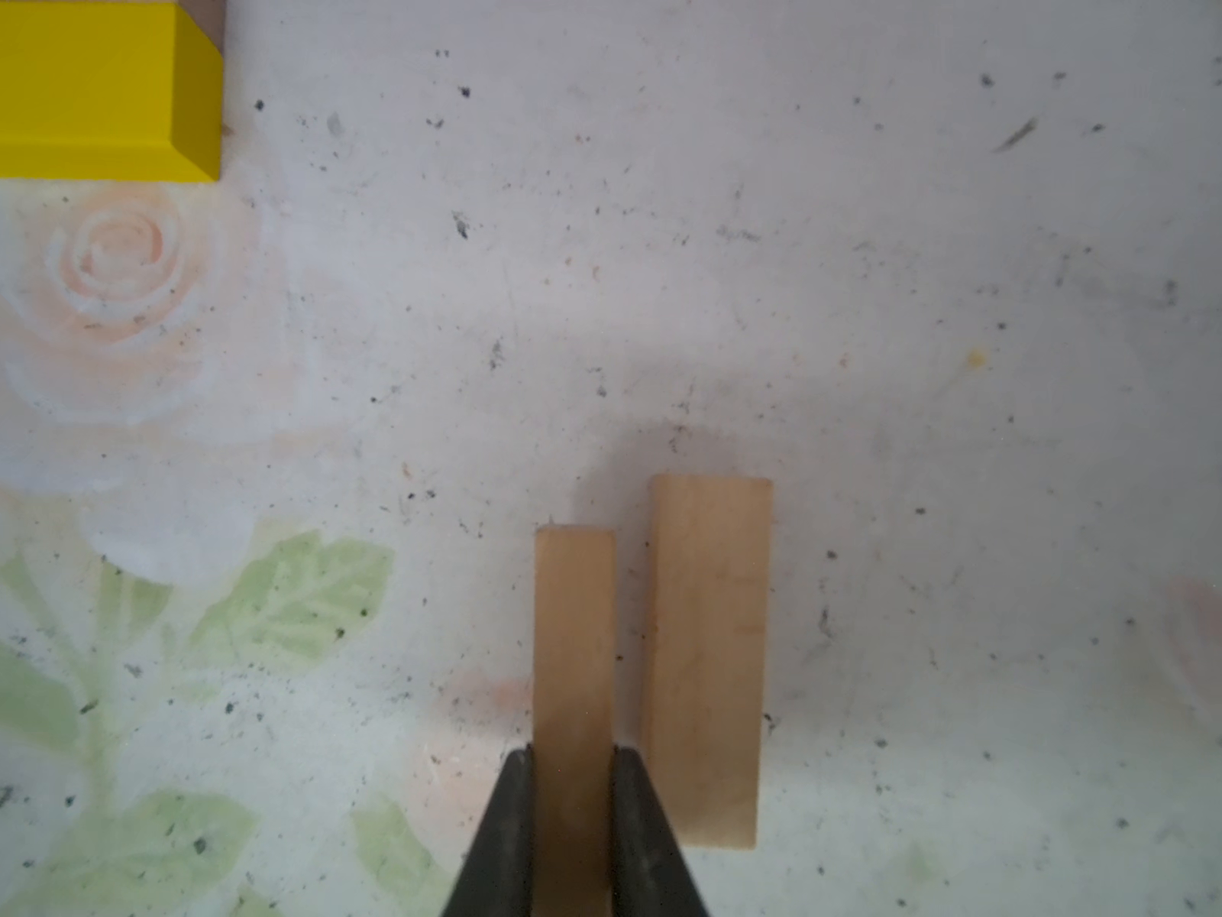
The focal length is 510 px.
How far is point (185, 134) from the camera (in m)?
0.12
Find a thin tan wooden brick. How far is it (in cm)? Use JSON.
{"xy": [572, 633], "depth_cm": 9.0}
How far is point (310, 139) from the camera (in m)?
0.13
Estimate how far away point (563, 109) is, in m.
0.12
